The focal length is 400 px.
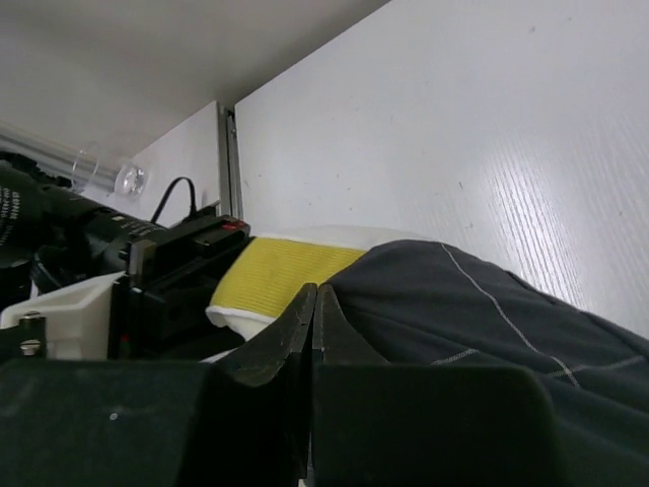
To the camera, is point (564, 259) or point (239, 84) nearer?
point (564, 259)

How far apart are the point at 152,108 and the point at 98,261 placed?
53.5 cm

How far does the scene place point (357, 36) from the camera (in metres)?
0.534

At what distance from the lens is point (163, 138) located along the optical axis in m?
0.736

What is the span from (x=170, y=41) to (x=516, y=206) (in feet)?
1.666

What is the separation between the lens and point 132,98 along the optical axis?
0.649 m

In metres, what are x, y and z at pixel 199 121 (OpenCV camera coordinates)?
(-0.223, -0.214, 0.687)

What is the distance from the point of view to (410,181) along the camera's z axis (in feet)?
1.441

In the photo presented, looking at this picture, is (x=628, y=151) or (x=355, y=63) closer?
(x=628, y=151)

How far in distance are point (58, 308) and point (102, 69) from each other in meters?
0.551

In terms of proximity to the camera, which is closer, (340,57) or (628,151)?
(628,151)

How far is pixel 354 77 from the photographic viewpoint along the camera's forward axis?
0.520 meters

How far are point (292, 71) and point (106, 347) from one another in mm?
510

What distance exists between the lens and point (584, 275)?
12.84 inches

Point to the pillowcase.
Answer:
(456,304)

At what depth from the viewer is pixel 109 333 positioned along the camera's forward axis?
19.2cm

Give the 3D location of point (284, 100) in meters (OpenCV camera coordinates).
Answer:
(-0.065, -0.213, 0.587)

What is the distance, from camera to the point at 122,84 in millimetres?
619
